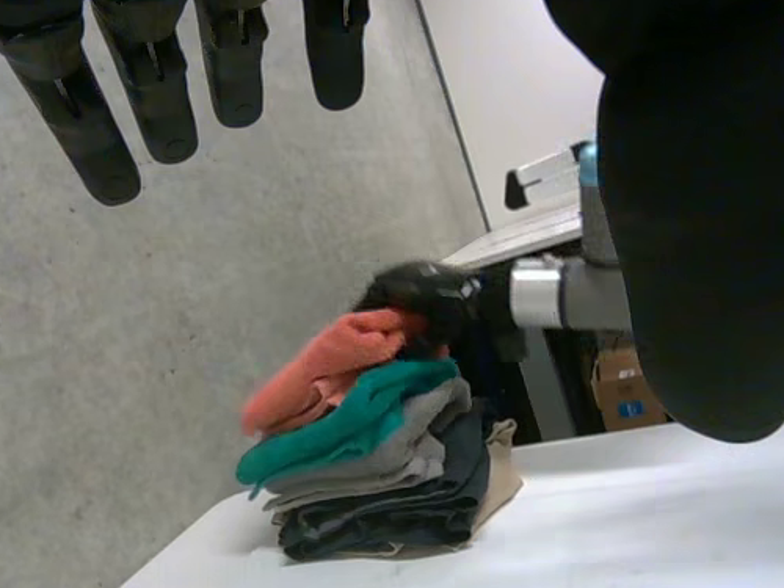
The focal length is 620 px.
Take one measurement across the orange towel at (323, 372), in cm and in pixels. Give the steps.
Physical span ≈ 20.3 cm
Opposite edges: (251, 434), (397, 311)
Span in pixels = √((397 - 251)² + (434 - 311)²) = 191 px
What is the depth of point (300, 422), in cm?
61.7
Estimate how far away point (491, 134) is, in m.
2.564
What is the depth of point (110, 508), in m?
0.766
